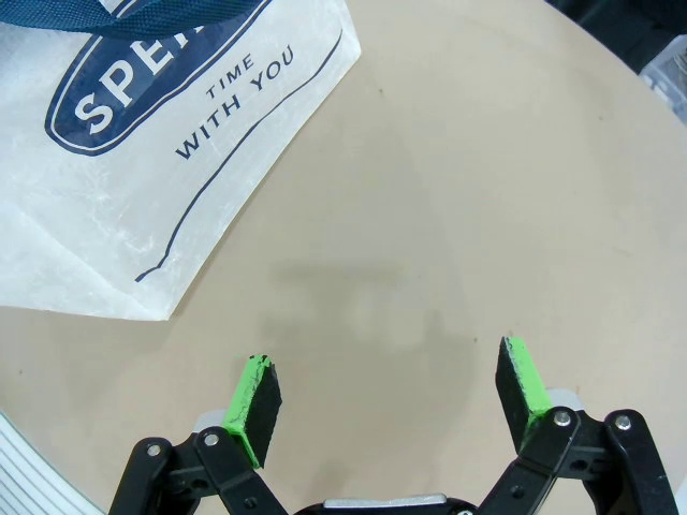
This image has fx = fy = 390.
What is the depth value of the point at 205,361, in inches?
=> Looks like 8 inches.
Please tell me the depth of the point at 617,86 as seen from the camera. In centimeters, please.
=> It's roughly 28 centimeters from the lens.
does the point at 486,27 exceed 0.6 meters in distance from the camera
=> No.
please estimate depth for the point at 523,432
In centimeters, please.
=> 9 centimeters, roughly.
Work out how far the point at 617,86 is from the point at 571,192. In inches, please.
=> Around 6 inches.
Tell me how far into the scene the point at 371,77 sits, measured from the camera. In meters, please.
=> The point at 371,77 sits about 0.25 meters away.
